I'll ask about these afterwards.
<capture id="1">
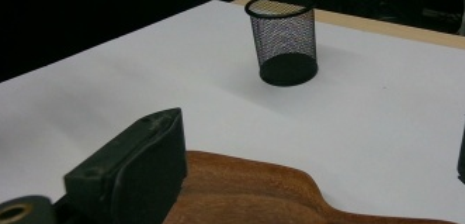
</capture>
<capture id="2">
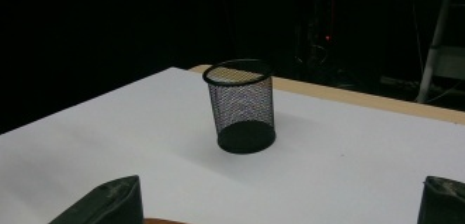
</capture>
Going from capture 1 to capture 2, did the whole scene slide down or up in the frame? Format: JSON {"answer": "down"}
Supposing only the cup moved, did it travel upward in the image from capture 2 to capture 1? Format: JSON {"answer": "yes"}
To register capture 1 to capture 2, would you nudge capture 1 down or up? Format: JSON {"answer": "down"}
